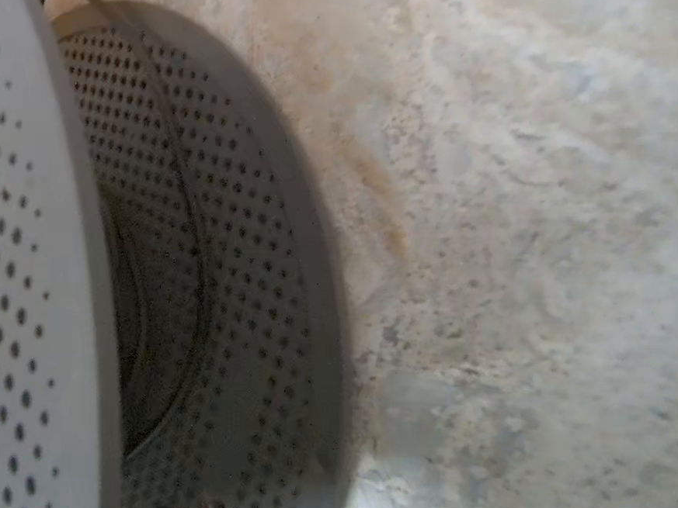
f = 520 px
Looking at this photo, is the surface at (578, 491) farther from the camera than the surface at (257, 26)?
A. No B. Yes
A.
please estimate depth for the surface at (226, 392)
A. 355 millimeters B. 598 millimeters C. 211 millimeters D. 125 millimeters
D.
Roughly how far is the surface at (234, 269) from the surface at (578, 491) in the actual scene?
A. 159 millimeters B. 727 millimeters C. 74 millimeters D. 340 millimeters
C.
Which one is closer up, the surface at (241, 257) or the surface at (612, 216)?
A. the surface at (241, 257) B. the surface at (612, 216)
B.
